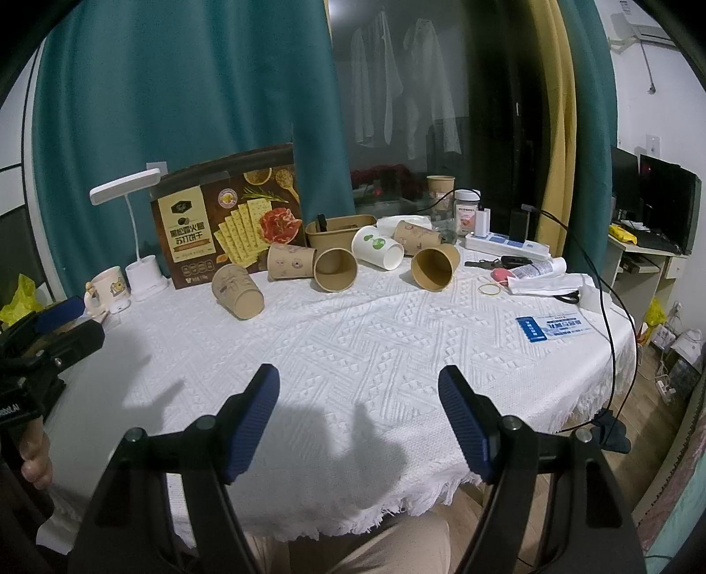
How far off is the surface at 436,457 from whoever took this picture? approx. 19.3 cm
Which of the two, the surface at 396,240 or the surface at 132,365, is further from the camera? the surface at 396,240
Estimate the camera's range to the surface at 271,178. approx. 48.4 cm
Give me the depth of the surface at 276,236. approx. 54.2 cm
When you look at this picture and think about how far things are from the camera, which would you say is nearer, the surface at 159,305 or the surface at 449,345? the surface at 449,345
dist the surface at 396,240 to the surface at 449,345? approx. 26.8 cm
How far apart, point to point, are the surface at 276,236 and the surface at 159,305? approx. 30.2 cm
